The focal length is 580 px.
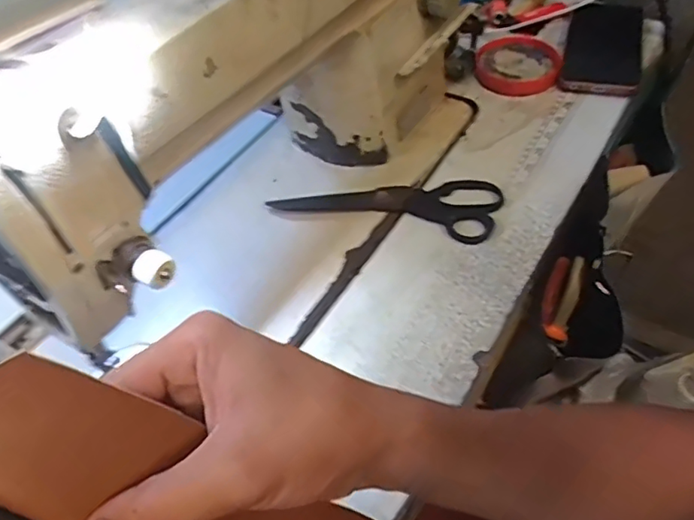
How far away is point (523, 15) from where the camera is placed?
0.66 metres

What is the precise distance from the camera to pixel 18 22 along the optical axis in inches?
9.07

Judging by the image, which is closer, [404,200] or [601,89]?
[404,200]

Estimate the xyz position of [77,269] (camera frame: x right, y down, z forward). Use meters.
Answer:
(-0.136, 0.005, 0.295)

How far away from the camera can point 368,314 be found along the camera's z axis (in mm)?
427

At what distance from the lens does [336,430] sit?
21.7 cm

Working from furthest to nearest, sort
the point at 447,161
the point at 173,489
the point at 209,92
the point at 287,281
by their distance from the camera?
the point at 447,161 > the point at 287,281 > the point at 209,92 > the point at 173,489

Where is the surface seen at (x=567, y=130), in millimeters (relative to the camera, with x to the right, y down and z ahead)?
(208, -122, 541)

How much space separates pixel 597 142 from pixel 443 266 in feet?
0.70

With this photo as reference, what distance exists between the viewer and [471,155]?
20.94 inches

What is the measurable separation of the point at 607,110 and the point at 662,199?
0.43 metres

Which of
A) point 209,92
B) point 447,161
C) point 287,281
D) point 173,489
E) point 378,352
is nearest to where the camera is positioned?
point 173,489

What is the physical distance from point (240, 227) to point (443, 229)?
173 millimetres

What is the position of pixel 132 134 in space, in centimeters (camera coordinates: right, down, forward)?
(-10.6, -6.3, 29.0)

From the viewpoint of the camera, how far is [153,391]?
227 mm

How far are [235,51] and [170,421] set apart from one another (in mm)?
211

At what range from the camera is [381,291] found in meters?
0.44

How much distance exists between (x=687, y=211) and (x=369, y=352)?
74.0cm

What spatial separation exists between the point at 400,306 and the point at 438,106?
24.8 centimetres

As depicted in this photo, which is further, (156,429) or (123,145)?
(123,145)

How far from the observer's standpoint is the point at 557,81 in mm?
573

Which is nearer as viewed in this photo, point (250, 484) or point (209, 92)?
point (250, 484)

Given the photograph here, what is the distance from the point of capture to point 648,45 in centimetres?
58.6
